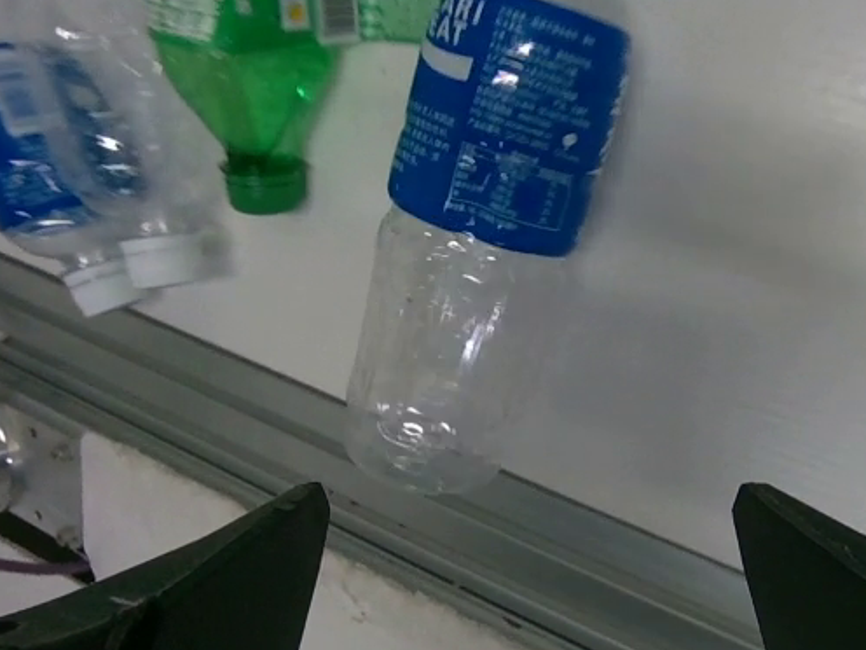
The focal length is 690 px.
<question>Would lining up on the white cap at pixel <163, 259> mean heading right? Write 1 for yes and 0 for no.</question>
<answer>0</answer>
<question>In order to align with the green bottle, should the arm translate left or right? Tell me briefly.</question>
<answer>left</answer>
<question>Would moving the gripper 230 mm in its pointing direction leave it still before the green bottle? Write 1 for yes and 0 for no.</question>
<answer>0</answer>
